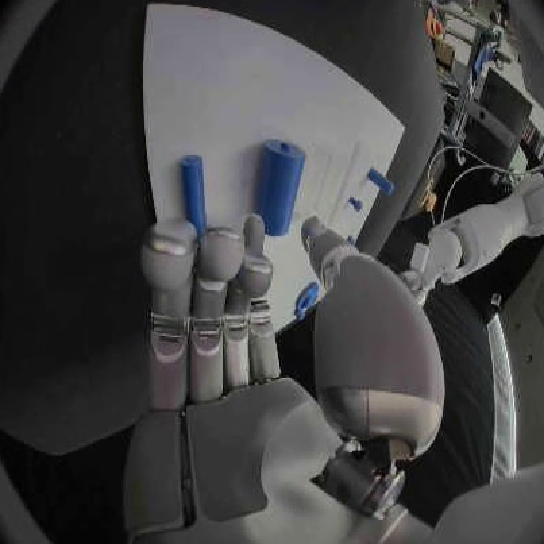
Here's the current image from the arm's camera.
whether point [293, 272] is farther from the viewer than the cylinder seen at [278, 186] Yes.
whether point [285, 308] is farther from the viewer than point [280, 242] Yes.
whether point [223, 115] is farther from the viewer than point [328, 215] No.
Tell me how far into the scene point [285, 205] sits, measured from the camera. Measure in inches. Around 5.5 inches.
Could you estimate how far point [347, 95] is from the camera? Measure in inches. Around 5.5 inches.
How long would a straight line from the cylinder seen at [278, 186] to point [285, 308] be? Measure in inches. Around 9.6 inches.
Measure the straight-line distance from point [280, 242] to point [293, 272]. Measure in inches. Around 3.0 inches.
